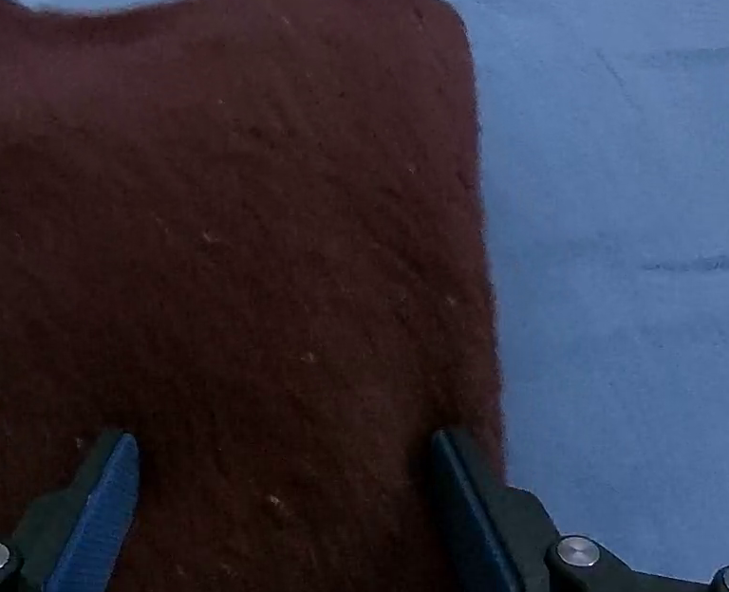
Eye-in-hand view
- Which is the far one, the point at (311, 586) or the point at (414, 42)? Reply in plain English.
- Measured from the camera, the farther of the point at (311, 586) and the point at (414, 42) is the point at (414, 42).
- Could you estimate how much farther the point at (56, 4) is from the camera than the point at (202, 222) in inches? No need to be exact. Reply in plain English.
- The distance from the camera to the point at (56, 4) minus the distance to the point at (202, 222) comes out to 14 inches.
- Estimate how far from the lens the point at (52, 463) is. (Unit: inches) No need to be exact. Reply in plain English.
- From the lens, the point at (52, 463) is about 5 inches away.
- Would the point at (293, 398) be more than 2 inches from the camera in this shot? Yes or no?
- Yes.
